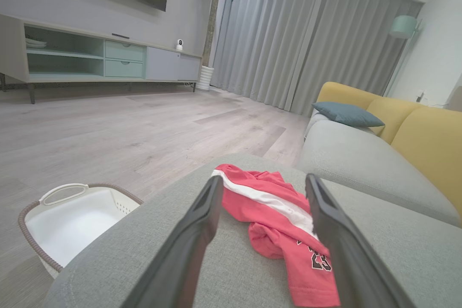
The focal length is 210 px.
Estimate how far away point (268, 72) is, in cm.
376.9
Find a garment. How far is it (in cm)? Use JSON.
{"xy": [263, 202], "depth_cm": 30.1}
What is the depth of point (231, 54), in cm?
382.7
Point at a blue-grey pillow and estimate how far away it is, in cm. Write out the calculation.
Pixel: (345, 114)
Endpoints: (313, 104), (384, 124)
Span in the image = sqrt((384 - 313)^2 + (124 - 104)^2) = 74 px
Actual span ≈ 64.3 cm
Depth = focal length * actual span / span in the image = 210 * 64.3 / 74 = 182.5 cm
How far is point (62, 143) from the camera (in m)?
1.017
